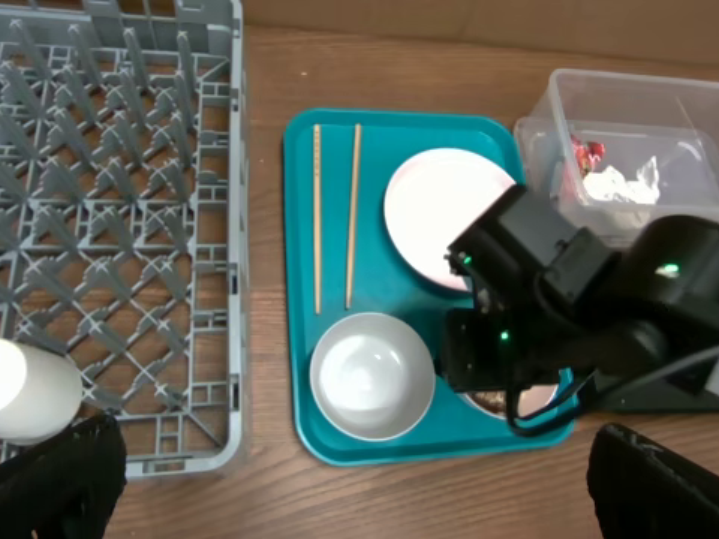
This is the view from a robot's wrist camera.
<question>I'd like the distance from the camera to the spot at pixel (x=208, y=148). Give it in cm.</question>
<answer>The depth is 54.7 centimeters.</answer>
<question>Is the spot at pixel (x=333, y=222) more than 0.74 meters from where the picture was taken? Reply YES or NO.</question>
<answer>NO.</answer>
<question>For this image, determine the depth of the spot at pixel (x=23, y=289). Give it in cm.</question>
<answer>It's roughly 45.6 centimeters from the lens.</answer>
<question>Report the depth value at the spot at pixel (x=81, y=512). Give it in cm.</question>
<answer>Maybe 8.2 centimeters.</answer>
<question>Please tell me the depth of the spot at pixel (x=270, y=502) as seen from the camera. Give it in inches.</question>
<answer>Roughly 17.5 inches.</answer>
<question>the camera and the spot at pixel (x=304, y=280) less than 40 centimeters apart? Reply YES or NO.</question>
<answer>NO.</answer>
